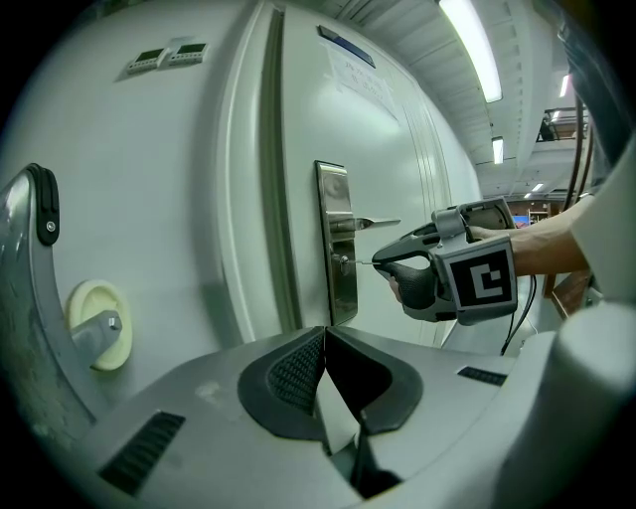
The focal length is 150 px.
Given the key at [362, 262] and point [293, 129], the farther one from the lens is the key at [362, 262].
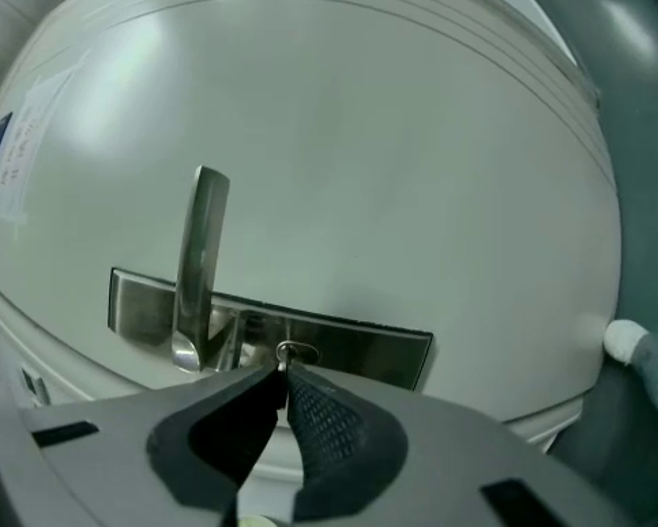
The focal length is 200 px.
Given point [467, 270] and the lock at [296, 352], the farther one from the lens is point [467, 270].
